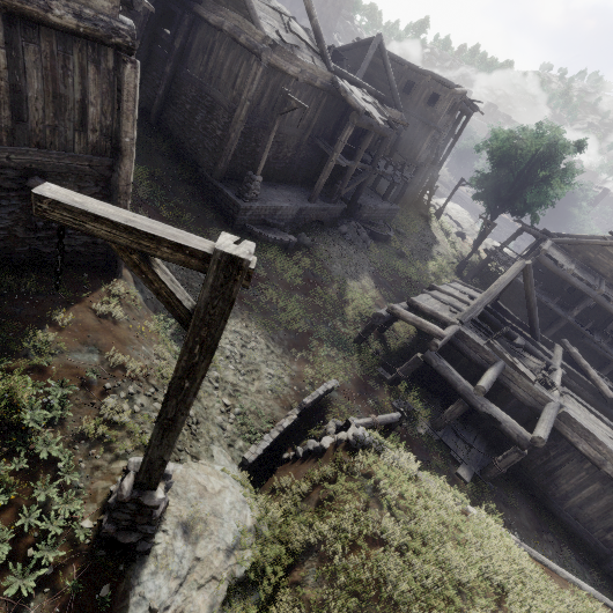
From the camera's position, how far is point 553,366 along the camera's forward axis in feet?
58.8

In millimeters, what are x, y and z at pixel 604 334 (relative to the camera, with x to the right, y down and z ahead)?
(22569, 2121, 28386)

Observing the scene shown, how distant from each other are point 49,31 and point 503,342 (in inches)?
693

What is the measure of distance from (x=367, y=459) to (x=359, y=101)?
16.9 m

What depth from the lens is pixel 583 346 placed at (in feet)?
95.7

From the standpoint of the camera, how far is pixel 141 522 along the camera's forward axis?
4812mm

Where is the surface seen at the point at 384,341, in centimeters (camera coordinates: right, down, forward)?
(374, 168, 1782)

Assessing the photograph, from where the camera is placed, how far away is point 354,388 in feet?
46.1

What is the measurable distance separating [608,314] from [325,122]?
25.4 meters

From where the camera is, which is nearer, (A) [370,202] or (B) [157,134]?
(B) [157,134]

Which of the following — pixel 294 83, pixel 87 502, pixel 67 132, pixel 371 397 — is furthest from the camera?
pixel 294 83

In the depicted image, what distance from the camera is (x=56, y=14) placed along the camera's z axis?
5.70 metres

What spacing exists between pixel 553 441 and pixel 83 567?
1560 cm

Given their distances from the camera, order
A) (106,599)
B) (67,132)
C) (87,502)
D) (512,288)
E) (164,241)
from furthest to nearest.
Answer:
(512,288) → (67,132) → (87,502) → (106,599) → (164,241)

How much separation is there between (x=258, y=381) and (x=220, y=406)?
189 centimetres

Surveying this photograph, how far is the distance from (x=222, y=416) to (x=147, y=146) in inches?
532

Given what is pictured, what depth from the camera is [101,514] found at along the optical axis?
17.2 feet

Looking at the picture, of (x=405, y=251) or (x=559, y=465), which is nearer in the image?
(x=559, y=465)

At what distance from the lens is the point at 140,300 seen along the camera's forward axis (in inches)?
405

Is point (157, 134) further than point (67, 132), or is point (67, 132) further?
point (157, 134)

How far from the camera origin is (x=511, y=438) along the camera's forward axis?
12.9 m

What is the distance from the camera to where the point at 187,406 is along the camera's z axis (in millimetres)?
3686

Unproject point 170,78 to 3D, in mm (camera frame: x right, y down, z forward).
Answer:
(-6431, -10815, 17275)
